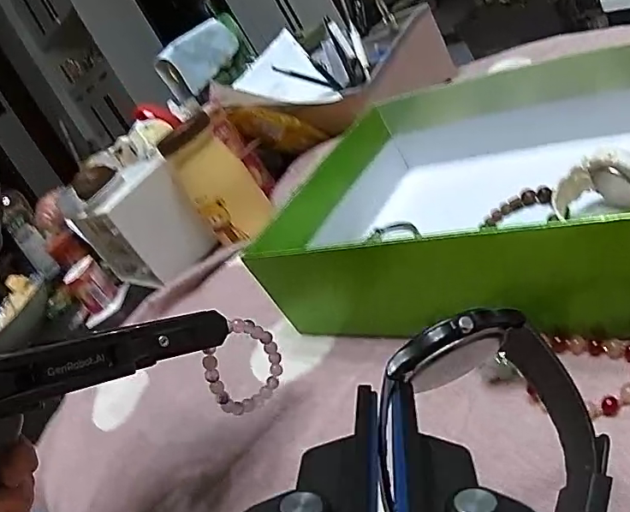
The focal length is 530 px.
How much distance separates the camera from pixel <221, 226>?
Roughly 0.546 m
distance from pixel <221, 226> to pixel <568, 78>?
Roughly 0.364 m
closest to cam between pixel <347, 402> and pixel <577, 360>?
Pixel <577, 360>
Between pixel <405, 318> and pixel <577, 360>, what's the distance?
Roughly 0.100 m
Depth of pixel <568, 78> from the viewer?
Roughly 0.337 m
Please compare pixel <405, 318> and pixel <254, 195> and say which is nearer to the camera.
Pixel <405, 318>
